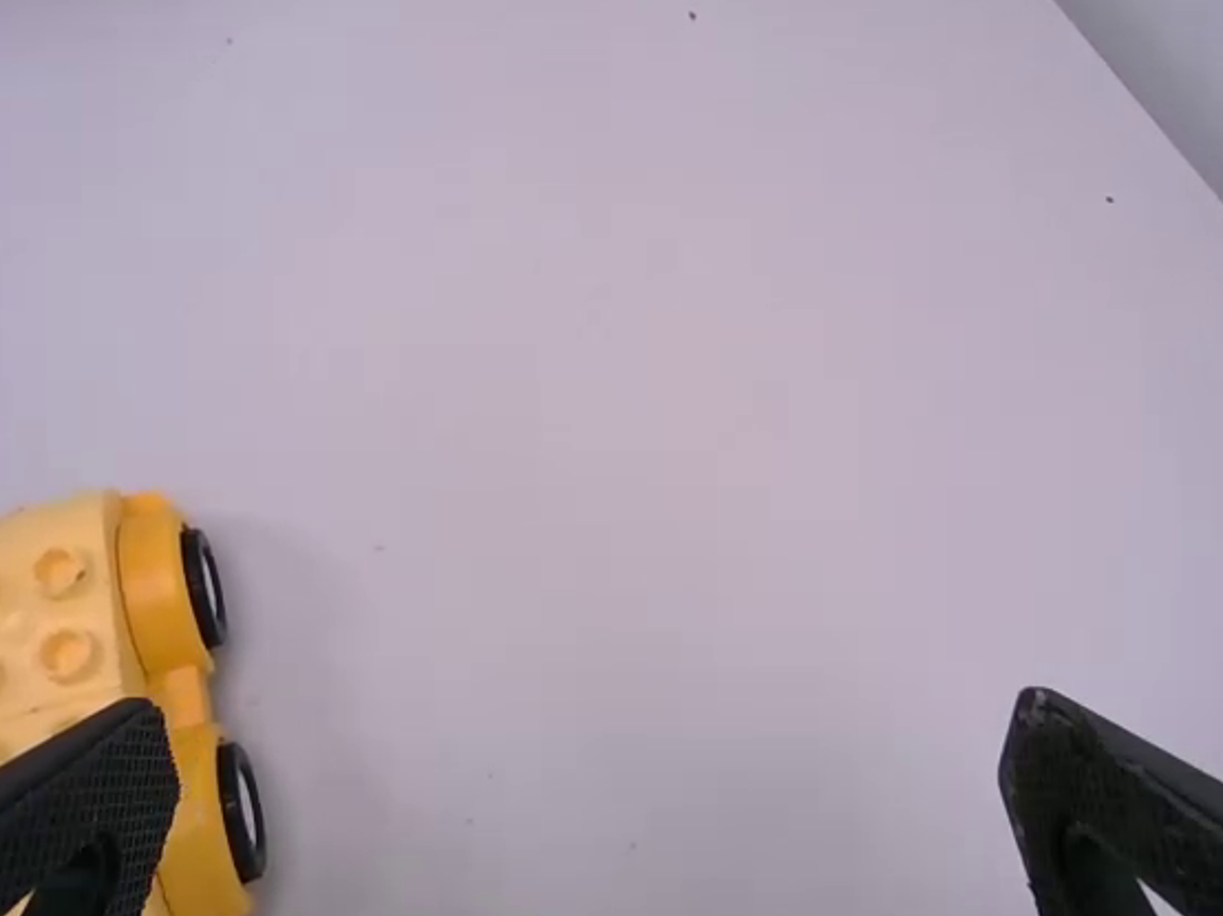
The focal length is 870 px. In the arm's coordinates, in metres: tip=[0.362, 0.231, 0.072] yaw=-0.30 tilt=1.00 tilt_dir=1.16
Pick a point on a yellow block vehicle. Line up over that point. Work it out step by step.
Yellow block vehicle: pixel (29, 619)
Going straight down, the gripper lands at: (498, 838)
Gap right in the image ~ -0.091 m
Gap up in the image ~ 0.031 m
Image right, in the arm's axes = (cos(yaw), sin(yaw)) = (cos(-0.30), sin(-0.30)) = (0.955, -0.296)
Image up, in the arm's axes = (-sin(yaw), cos(yaw)) = (0.296, 0.955)
Move = gap right * image right + gap up * image up = -0.091 * (0.955, -0.296) + 0.031 * (0.296, 0.955) = (-0.078, 0.057) m
New position = tip + move = (0.362, 0.231) + (-0.078, 0.057) = (0.284, 0.288) m
Distance to move = sqrt((-0.078)**2 + 0.057**2) = 0.097 m
Lined up already (within 0.02 m)? 0.097 >= 0.02, so no
